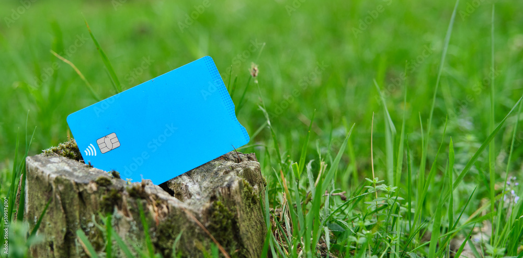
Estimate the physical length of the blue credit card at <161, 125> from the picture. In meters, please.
0.085 meters

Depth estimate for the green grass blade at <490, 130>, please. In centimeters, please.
24.0 centimeters

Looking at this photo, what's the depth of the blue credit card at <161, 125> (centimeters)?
22.3 centimeters

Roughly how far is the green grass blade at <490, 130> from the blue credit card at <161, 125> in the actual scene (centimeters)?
18.7 centimeters

